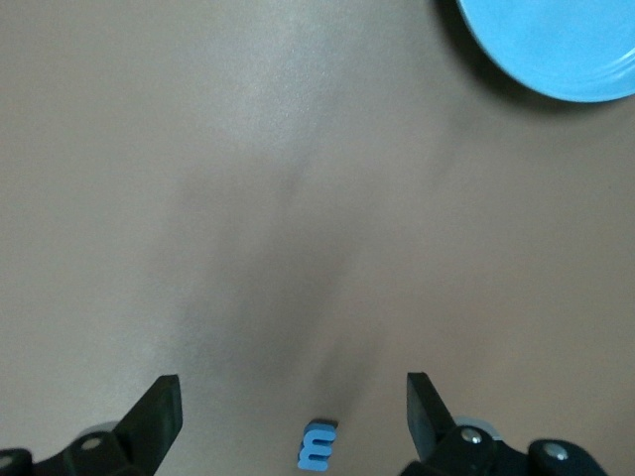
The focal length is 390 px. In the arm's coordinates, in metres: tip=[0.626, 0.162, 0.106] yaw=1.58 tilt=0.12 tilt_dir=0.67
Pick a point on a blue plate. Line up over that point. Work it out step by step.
Blue plate: pixel (568, 49)
Spot straight below the gripper: (290, 291)
Error right in the picture ≈ 0.186 m
Error up in the picture ≈ 0.160 m
Picture right, in the arm's axes = (cos(yaw), sin(yaw)) = (cos(1.58), sin(1.58)) = (-0.009, 1.000)
Picture up, in the arm's axes = (-sin(yaw), cos(yaw)) = (-1.000, -0.009)
Move = error right · picture right + error up · picture up = 0.186 · (-0.009, 1.000) + 0.160 · (-1.000, -0.009) = (-0.162, 0.185) m
New position = tip + move = (0.626, 0.162) + (-0.162, 0.185) = (0.464, 0.347) m
Length of the move = √((-0.162)² + 0.185²) = 0.246 m
Lined up already (within 0.02 m)? 0.246 ≥ 0.02, so no
